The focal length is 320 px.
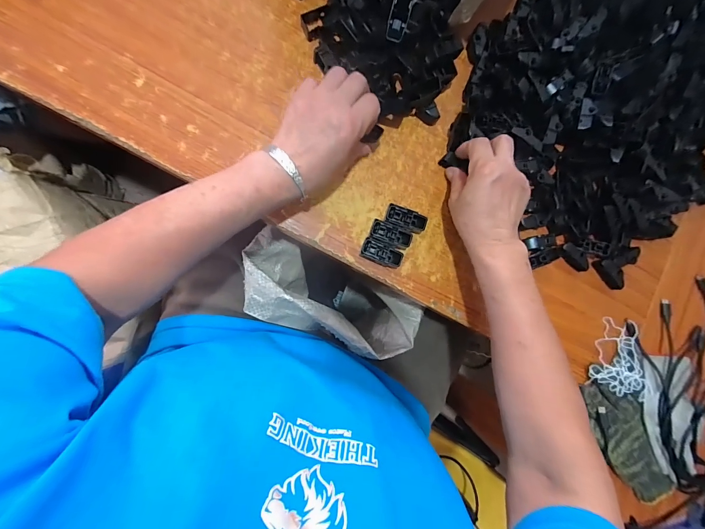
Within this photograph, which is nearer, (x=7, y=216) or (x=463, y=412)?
(x=7, y=216)

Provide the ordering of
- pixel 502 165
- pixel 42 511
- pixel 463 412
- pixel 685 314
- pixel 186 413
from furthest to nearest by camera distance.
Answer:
1. pixel 463 412
2. pixel 685 314
3. pixel 502 165
4. pixel 186 413
5. pixel 42 511

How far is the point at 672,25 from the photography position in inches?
15.93

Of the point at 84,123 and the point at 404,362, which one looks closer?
the point at 84,123

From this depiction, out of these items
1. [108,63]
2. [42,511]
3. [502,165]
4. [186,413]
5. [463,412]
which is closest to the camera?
[42,511]

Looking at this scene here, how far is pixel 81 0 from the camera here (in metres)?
0.352

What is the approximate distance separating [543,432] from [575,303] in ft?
0.717

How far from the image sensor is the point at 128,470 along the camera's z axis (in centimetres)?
16.3

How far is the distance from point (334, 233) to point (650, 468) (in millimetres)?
516

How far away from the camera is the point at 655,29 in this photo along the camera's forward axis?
39.9cm

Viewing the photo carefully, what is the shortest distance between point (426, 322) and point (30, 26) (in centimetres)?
60.4

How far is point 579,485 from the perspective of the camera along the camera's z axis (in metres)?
0.255

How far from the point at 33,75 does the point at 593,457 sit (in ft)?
2.176

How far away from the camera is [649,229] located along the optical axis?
0.420m

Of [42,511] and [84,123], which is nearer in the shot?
[42,511]

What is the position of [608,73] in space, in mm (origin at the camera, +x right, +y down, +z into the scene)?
(317, -237, 392)

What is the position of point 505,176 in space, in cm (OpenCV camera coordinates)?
(15.5, -8.9, 32.1)

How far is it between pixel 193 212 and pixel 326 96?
0.165 m

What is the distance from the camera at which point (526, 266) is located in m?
0.322

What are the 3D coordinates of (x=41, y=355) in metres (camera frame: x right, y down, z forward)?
(-0.185, 0.054, 0.188)

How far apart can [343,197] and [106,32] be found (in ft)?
1.052

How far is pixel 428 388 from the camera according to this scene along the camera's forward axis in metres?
0.495

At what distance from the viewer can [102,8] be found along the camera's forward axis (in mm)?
354
